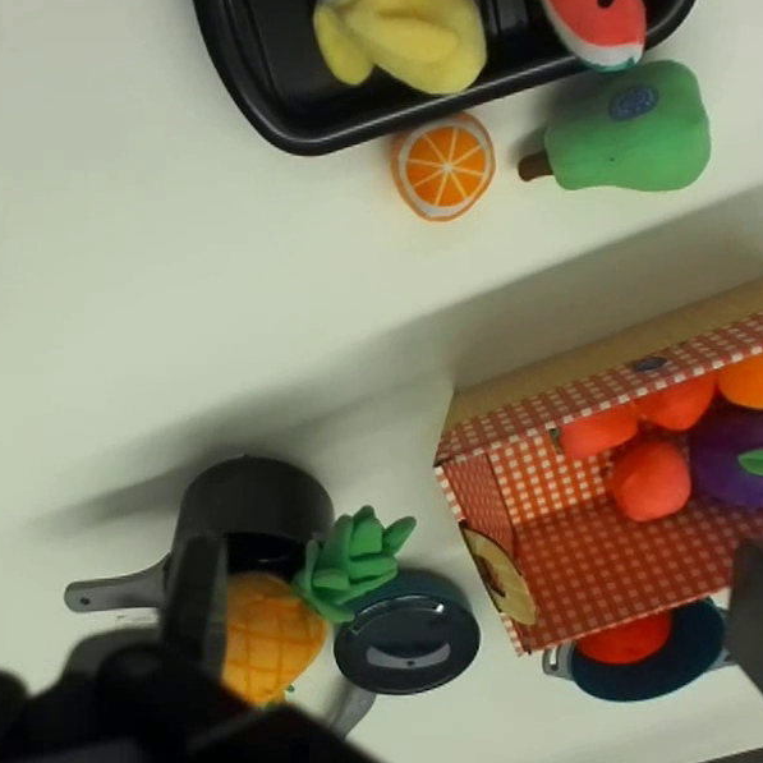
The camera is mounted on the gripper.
**Question:** Can I get the width of the orange slice (m)? Roughly is fine.
**Answer:** 0.05 meters

**Question:** What's the distance from my viewpoint to the toy near (626, 137) (m)? Roughly is fine.
**Answer:** 0.49 meters

**Question:** In this picture, how far from the camera is the orange slice (m)? Roughly is fine.
**Answer:** 0.50 meters

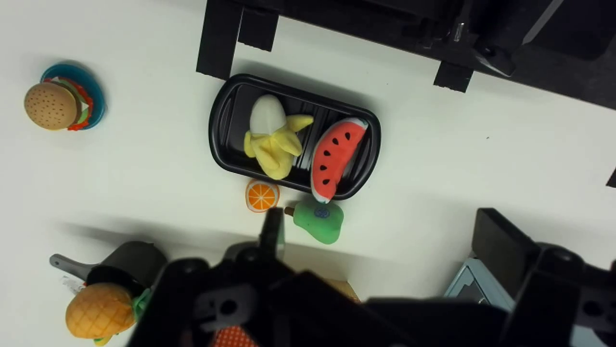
**Question:** Can I get the width of the melon (m)? Roughly is fine.
**Answer:** 0.05 meters

**Question:** What's the distance from my viewpoint to the toy near (272, 145) (m)? Roughly is fine.
**Answer:** 0.51 meters

**Question:** In this picture, how far from the camera is the orange slice (m)? Roughly is fine.
**Answer:** 0.56 meters

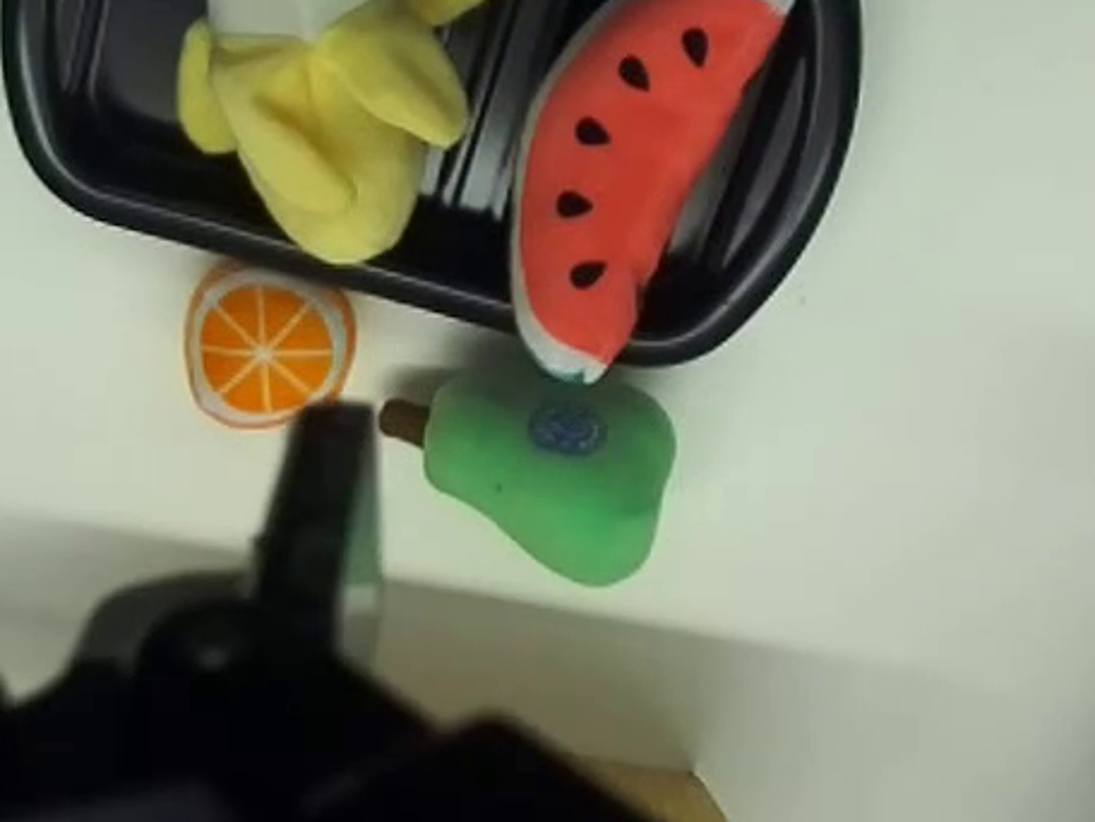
**Question:** What's the distance from my viewpoint to the orange slice (m)? Roughly is fine.
**Answer:** 0.56 meters

**Question:** In this picture, how far from the camera is the toy near (630, 116) (m)? Roughly is fine.
**Answer:** 0.52 meters

